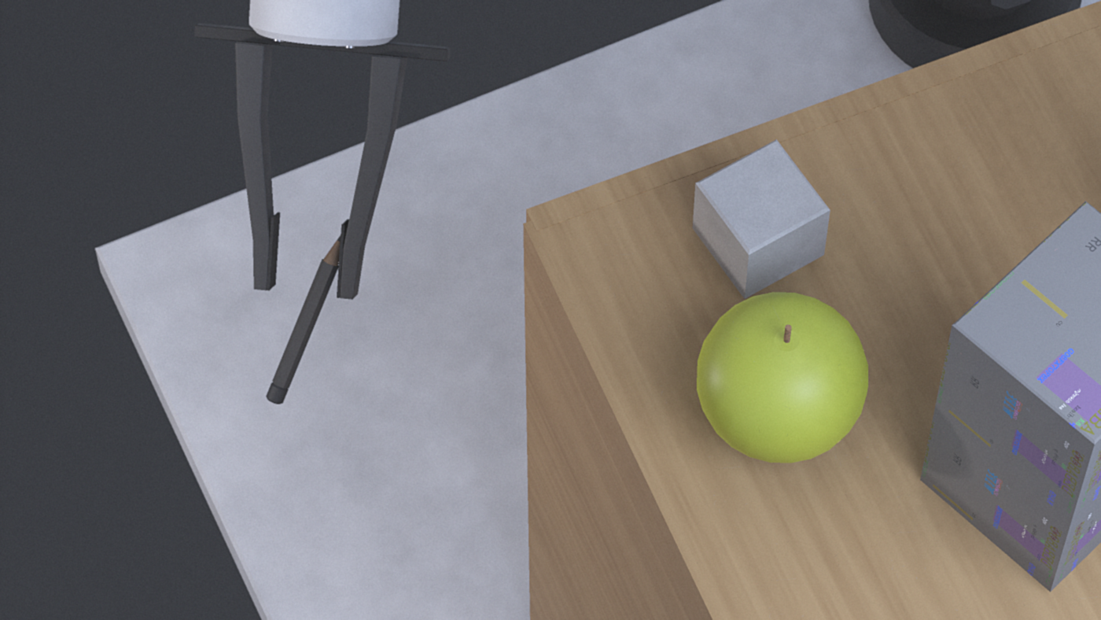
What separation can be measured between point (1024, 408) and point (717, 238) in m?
0.186

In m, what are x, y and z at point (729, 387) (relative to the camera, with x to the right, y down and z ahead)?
(0.067, 0.029, 1.335)

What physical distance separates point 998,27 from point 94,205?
1009 mm

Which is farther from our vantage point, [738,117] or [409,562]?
[738,117]

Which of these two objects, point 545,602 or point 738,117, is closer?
point 545,602

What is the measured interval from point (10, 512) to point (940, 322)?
1323 mm

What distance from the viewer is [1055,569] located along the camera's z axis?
1331 millimetres

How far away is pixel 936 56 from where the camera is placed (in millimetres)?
1910

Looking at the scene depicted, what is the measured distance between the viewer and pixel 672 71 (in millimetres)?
1936

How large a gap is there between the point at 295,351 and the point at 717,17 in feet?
1.236

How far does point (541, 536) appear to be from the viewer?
1.653 meters

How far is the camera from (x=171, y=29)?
9.185 ft

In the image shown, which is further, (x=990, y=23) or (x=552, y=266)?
(x=990, y=23)

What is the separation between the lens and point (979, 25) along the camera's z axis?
190.9cm

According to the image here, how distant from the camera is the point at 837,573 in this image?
1353mm

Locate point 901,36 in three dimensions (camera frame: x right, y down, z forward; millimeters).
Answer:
(190, -148, 1918)

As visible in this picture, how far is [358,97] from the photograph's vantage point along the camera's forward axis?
2769 millimetres

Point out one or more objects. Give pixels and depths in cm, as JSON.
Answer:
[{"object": "block", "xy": [760, 219], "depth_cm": 138.3}, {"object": "box", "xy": [1028, 407], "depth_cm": 125.7}]
